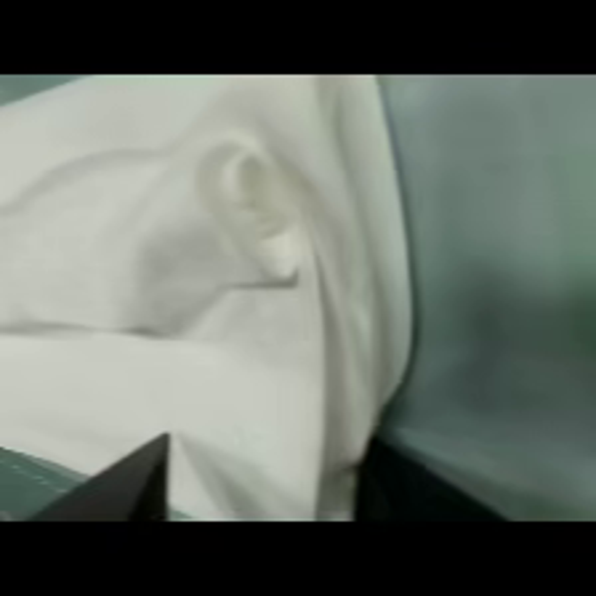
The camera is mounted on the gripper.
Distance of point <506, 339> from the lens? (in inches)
Approximately 5.3 in.
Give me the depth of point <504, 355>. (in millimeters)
Approximately 138 mm.
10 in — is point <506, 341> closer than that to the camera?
Yes.
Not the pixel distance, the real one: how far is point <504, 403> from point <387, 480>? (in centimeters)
Approximately 3.7 cm.
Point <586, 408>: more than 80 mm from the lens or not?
Yes.
